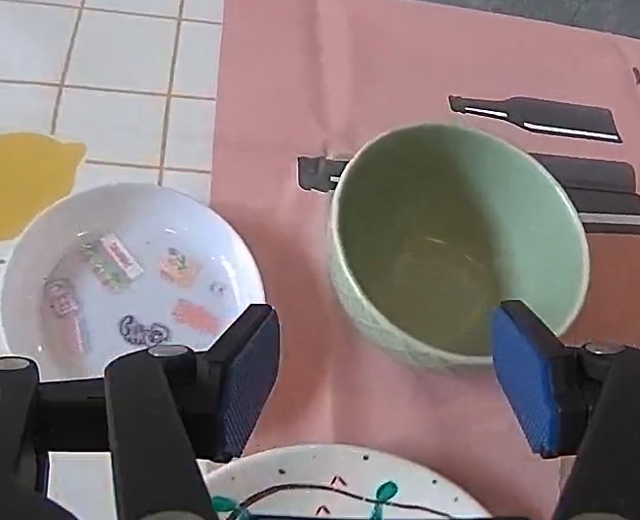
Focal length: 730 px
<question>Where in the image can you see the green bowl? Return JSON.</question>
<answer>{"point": [458, 245]}</answer>
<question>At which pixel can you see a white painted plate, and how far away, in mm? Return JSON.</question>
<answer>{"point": [345, 499], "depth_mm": 243}</answer>
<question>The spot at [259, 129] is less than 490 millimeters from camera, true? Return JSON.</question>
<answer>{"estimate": true}</answer>
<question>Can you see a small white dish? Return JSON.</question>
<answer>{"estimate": true}</answer>
